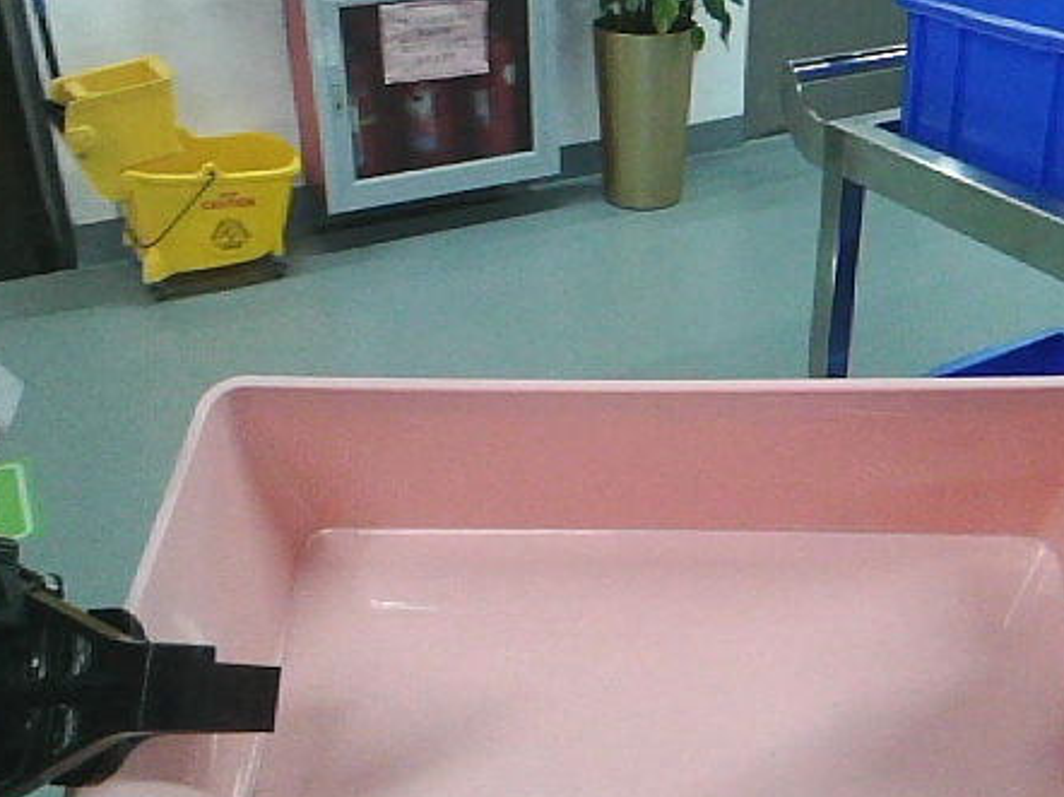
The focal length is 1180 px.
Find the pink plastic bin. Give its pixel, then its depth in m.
(540, 648), 0.448 m
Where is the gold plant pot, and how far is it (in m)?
(643, 78), 3.319 m
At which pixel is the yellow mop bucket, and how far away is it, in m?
(201, 210), 3.054 m
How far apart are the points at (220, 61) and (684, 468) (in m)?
3.130
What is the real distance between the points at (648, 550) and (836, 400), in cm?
11.5
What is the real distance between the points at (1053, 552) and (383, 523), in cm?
26.5
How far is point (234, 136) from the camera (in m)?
3.256
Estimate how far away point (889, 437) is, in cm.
41.7
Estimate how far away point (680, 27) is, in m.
3.249
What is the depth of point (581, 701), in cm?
43.5
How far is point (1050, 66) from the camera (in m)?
1.220
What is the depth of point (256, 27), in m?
3.197
